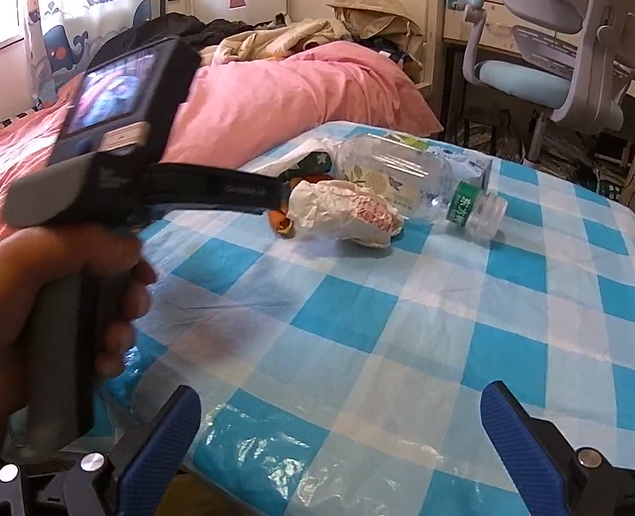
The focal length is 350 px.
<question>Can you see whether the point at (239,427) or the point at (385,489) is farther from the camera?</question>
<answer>the point at (239,427)</answer>
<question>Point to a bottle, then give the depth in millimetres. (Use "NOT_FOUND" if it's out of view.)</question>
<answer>(413,177), 286 millimetres</answer>
